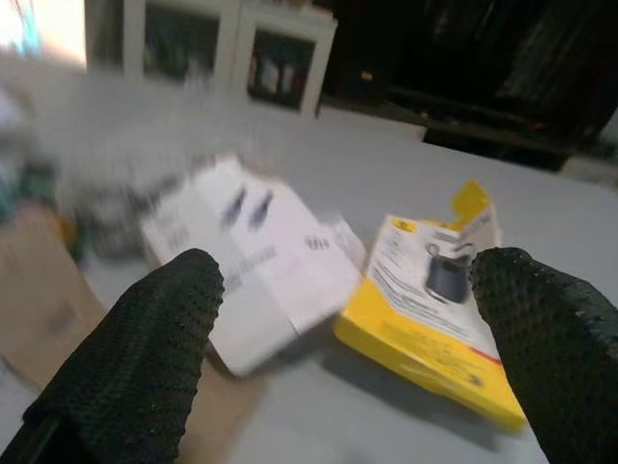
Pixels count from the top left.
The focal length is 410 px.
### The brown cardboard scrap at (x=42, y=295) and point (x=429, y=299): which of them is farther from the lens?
point (x=429, y=299)

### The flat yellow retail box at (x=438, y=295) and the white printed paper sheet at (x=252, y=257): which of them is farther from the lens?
the flat yellow retail box

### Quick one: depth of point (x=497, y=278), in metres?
0.092 metres

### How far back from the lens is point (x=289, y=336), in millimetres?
206 millimetres

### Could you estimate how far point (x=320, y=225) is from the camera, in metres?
0.264 metres

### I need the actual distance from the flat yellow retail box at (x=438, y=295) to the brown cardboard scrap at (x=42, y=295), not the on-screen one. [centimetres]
23.0 centimetres

